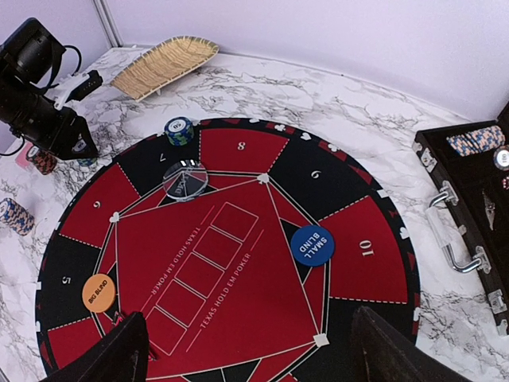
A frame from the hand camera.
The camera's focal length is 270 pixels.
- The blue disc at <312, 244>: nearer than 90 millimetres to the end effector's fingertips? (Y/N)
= N
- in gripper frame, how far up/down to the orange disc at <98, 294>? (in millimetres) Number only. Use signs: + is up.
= -144
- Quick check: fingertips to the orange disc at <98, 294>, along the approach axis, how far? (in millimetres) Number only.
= 133
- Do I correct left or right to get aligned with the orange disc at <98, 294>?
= left
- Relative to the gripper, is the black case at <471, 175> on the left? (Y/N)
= N
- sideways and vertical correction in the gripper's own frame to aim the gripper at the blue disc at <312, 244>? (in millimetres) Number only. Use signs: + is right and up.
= (70, -93)
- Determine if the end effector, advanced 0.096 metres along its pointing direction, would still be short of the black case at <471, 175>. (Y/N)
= Y
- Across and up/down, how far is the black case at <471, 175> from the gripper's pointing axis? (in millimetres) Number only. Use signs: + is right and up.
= (309, -24)
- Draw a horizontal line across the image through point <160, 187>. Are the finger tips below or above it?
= below
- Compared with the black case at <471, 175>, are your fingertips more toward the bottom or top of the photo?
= bottom
